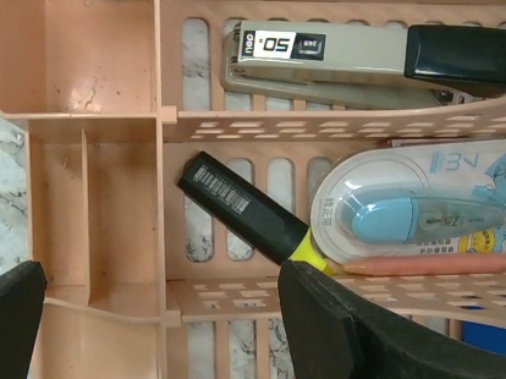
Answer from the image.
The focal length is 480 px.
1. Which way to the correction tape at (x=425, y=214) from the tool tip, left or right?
right
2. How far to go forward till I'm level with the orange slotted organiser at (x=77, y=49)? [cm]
16.0 cm
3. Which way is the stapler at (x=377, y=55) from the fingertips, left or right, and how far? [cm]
right by 10.3 cm
